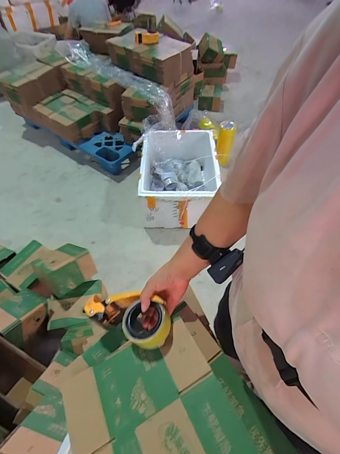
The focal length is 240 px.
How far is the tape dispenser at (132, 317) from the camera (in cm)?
50.4
